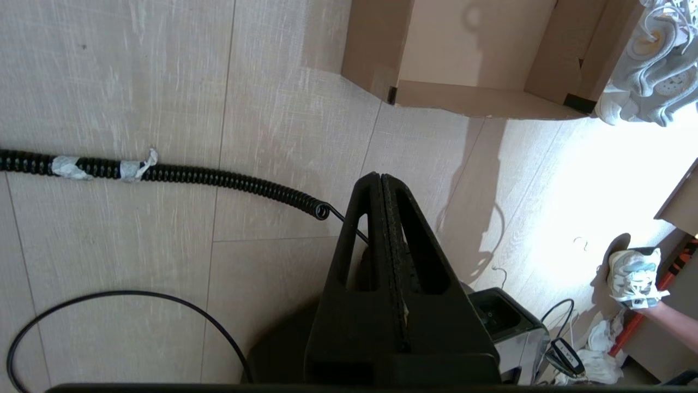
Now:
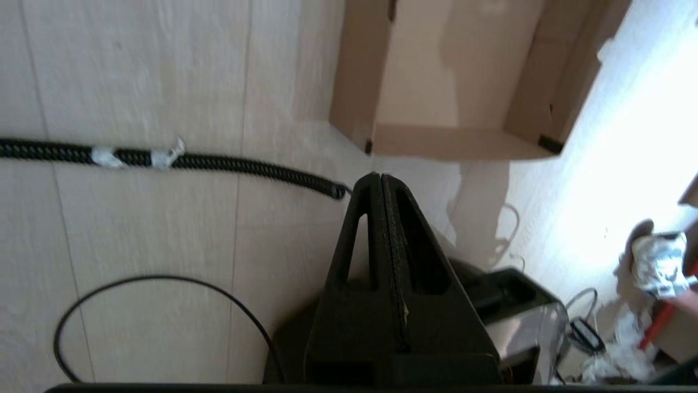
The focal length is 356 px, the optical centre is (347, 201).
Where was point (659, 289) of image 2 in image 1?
[633, 301]
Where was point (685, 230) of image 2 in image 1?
[659, 246]
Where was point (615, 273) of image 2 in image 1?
[592, 284]
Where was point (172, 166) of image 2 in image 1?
[143, 178]
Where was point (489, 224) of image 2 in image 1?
[474, 237]
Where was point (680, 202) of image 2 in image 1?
[656, 217]
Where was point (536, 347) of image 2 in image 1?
[518, 368]
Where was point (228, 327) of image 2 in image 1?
[202, 341]
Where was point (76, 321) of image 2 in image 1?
[32, 338]
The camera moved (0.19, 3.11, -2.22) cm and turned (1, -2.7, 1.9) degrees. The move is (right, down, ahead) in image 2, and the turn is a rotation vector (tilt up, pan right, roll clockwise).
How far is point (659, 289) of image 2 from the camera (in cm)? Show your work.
Match in image 1: (633, 301)
Lens distortion: small
Without the rotation = (633, 301) rotated by (-1, 2.7, -1.9) degrees = (667, 302)
Parallax in y = 302 - 289 = 13 px
Pixels from centre = 302 - 201 = 101 px
Depth = (focal length * move down - pixels from centre * move ahead) / parallax = (356 * 3.11 - 101 * (-2.22)) / 13 = (1107.16 - (-224.22)) / 13 = 1331.38 / 13 = 102.4 cm
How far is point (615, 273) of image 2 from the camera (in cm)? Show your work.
Match in image 1: (592, 284)
Lens distortion: small
Without the rotation = (592, 284) rotated by (-1, 2.7, -1.9) degrees = (622, 285)
Parallax in y = 285 - 273 = 12 px
Pixels from centre = 285 - 201 = 84 px
Depth = (focal length * move down - pixels from centre * move ahead) / parallax = (356 * 3.11 - 84 * (-2.22)) / 12 = (1107.16 - (-186.48)) / 12 = 1293.64 / 12 = 107.8 cm
